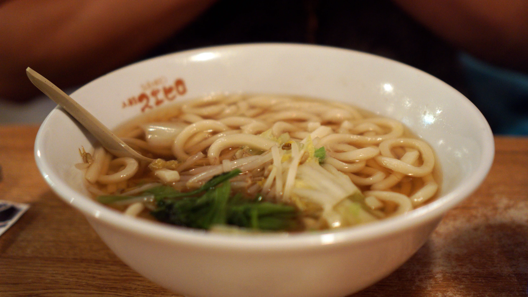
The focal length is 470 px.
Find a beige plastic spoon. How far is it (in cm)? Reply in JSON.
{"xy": [84, 117], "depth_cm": 26.3}
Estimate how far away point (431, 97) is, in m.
0.287
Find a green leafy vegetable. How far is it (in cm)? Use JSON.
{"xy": [220, 207], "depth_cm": 22.6}
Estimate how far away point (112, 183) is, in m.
0.270
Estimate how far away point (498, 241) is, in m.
0.269
